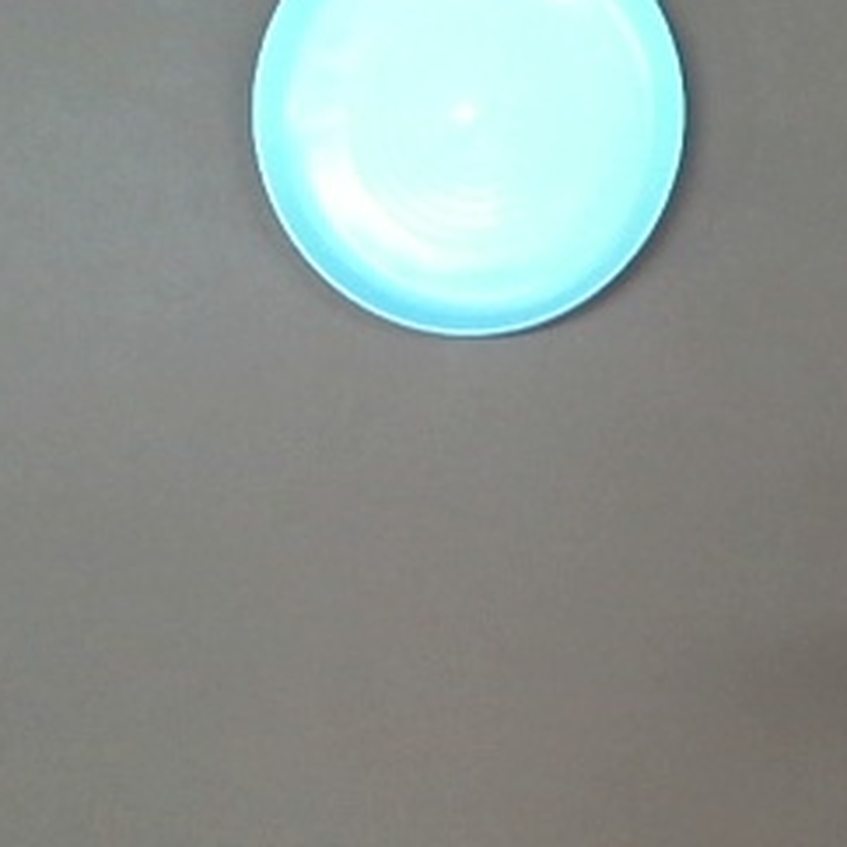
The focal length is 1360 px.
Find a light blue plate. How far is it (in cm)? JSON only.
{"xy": [470, 92], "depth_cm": 58.8}
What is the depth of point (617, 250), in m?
0.589
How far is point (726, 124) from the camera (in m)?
0.591
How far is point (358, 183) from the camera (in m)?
0.594
